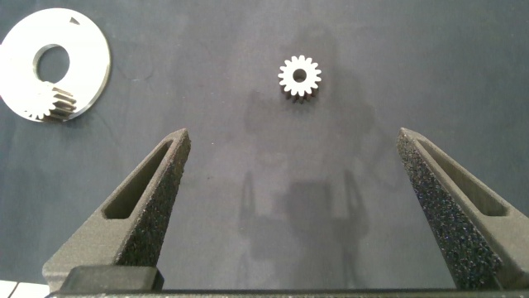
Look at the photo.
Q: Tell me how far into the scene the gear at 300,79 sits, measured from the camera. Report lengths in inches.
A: 11.1 inches
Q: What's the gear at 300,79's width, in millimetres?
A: 37 millimetres
